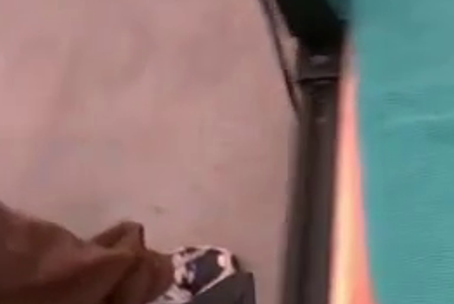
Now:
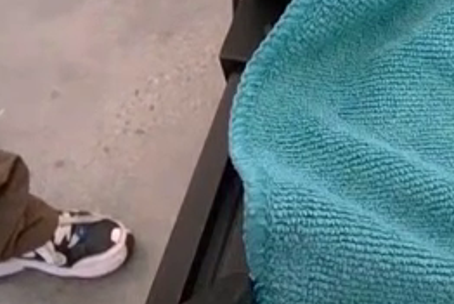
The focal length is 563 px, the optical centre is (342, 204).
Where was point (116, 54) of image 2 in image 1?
[181, 107]
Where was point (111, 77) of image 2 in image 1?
[182, 127]
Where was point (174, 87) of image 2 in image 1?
[235, 122]
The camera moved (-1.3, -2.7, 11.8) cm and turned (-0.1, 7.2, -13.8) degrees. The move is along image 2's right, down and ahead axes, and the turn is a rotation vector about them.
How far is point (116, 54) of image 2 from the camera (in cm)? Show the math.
Match in image 1: (181, 107)
Lens distortion: small
Corrected for the turn = (181, 107) rotated by (0.1, -7.2, 13.8) degrees = (132, 56)
Shift in x = 132 - 116 = 16 px
Pixels from centre = 132 - 342 = -210 px
Depth = (focal length * move right - pixels from centre * move ahead) / shift = (563 * (-1.3) - (-210) * 11.8) / 16 = (-731.9 - (-2478)) / 16 = 1746.1 / 16 = 109.1 cm
